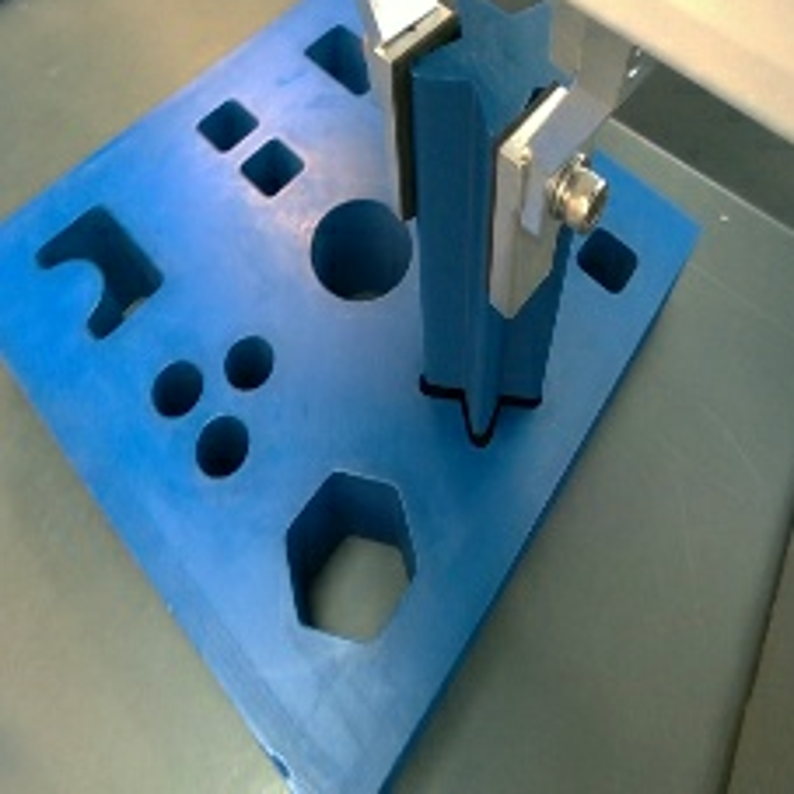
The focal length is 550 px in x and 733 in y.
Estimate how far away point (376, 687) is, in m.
0.16
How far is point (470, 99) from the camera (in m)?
0.12
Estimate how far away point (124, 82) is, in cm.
35.3
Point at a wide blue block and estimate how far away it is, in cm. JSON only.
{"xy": [215, 316], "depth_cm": 21.7}
